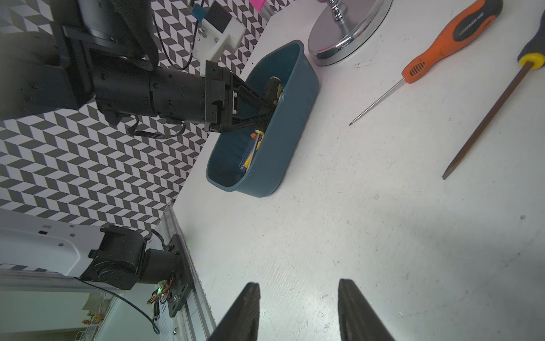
In the direction the gripper is pointing, how far off is the teal storage box @ (286, 64)?
[A] 33 cm
[B] 65 cm
[A] 33 cm

Left/right offset of the screwdriver @ (470, 23) with respect to the end effector?
[A] right 16 cm
[B] left 16 cm
[A] right 16 cm

you need to point at the teal storage box @ (286, 64) - up or down in your camera picture?
[A] down
[B] up
[B] up

